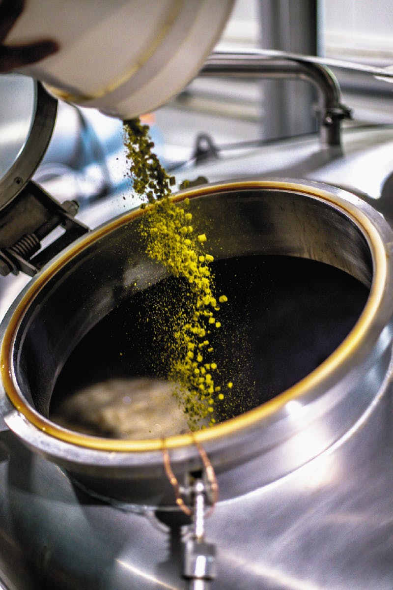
1. Quick one: the spot at x=29, y=296 or the copper wire at x=176, y=481, which is farther out from the camera?
the spot at x=29, y=296
2. What's the distance to the tank opening from the camera position? In mm, please.
about 1100 mm
3. In this image, is the spot at x=300, y=498 over 440 mm away from the camera?
yes
4. Please report how much more distance separates the camera from the spot at x=200, y=198 than from the spot at x=385, y=242. In mm, please.
about 197 mm
5. The copper wire at x=176, y=481 and the tank opening at x=245, y=346: distance? In mm, please.
about 307 mm
6. How far are the spot at x=385, y=242 and the spot at x=300, y=498 from each other? In mm, please.
about 278 mm
7. Between the spot at x=29, y=296 and the spot at x=200, y=198, how far is it? In mm, please.
about 252 mm
